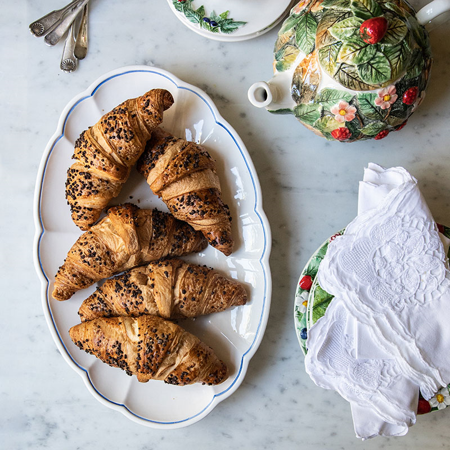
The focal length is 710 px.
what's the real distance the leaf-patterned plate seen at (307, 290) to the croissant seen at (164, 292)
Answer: 0.125 m
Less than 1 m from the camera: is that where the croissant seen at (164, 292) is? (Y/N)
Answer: Y
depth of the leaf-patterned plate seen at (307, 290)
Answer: 0.618 m
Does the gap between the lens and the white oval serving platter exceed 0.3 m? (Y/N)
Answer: Y
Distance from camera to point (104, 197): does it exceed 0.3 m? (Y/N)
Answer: Y
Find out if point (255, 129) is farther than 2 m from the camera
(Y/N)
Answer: N
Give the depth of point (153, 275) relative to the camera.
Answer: 0.633 m
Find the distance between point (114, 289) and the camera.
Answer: 0.638 m
